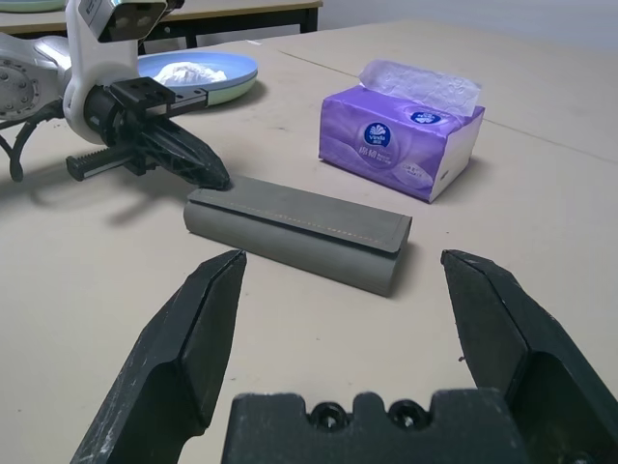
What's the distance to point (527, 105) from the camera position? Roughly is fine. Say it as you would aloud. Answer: Fifty-seven centimetres.
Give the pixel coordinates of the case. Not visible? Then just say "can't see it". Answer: (300, 237)
